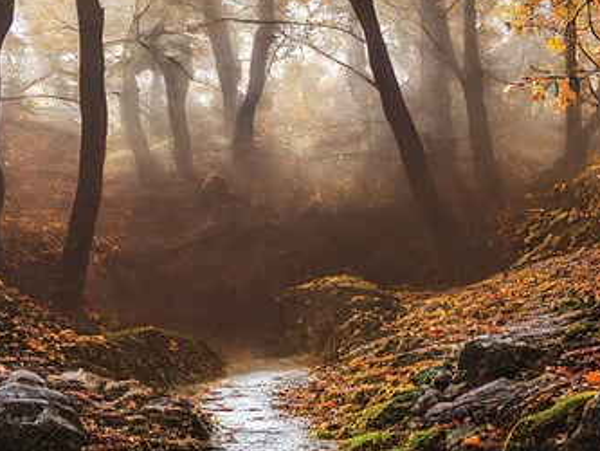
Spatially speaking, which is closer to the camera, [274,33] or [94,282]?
[94,282]

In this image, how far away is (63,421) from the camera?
5.42 meters

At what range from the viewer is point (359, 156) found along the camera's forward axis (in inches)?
862

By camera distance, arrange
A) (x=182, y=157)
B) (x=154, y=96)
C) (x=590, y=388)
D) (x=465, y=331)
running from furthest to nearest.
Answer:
1. (x=154, y=96)
2. (x=182, y=157)
3. (x=465, y=331)
4. (x=590, y=388)

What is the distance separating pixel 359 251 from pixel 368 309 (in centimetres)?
541

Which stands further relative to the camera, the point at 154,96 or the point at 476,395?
the point at 154,96

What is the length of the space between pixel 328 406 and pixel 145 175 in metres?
16.0

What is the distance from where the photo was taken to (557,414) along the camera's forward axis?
196 inches

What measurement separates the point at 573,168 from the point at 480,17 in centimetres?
1073

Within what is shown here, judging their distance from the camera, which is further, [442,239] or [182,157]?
[182,157]

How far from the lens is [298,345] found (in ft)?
49.1

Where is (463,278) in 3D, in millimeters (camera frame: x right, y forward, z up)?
(3616, 15411, -1223)

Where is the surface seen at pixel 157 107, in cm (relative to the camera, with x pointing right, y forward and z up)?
(-682, 3185, 558)

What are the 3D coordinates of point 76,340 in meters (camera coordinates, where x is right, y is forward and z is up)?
(-3.40, 9.76, -1.74)

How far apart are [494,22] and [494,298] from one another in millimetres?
20992

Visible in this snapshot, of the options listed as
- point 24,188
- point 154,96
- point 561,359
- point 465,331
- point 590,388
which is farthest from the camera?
point 154,96

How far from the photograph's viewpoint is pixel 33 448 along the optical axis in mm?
5003

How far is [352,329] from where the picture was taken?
41.8ft

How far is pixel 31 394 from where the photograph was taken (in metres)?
5.72

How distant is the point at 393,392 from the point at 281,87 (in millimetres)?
32436

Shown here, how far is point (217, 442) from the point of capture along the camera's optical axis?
22.8 ft

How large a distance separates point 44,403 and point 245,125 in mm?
17725

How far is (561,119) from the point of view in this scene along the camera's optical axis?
1088 inches
